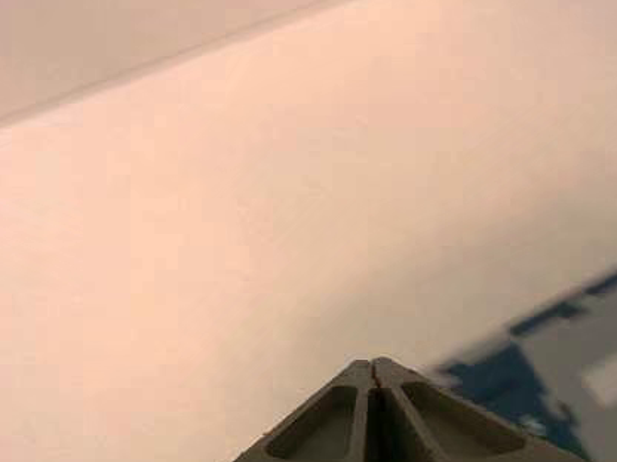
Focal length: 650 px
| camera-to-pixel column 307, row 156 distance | 57 centimetres. |
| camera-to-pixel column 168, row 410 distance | 47 centimetres. |
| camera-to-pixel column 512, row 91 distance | 60 centimetres. |
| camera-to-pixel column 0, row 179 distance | 57 centimetres. |
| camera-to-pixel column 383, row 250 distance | 53 centimetres. |
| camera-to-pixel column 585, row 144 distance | 57 centimetres. |
